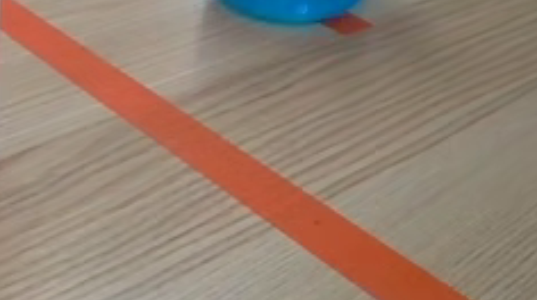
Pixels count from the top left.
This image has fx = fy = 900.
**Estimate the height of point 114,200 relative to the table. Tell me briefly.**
Its height is 0.000m.

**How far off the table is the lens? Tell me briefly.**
It's 0.166m up.

